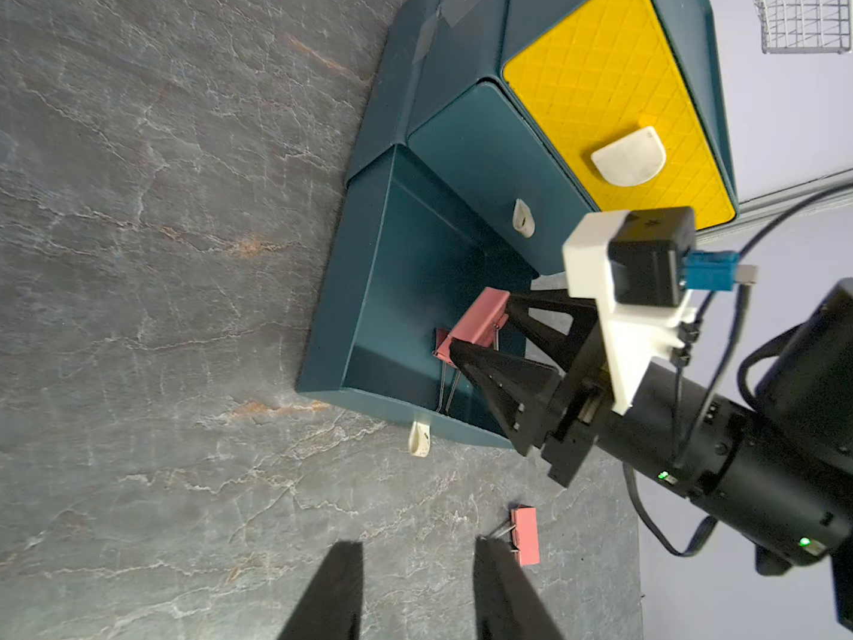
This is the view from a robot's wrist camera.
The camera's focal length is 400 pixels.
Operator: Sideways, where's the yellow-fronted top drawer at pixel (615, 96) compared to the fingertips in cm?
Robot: 10.9 centimeters to the right
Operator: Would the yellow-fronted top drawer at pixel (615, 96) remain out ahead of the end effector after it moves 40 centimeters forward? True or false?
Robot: false
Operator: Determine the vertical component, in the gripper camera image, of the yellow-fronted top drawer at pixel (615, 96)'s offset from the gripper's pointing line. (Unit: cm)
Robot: 9.6 centimeters up
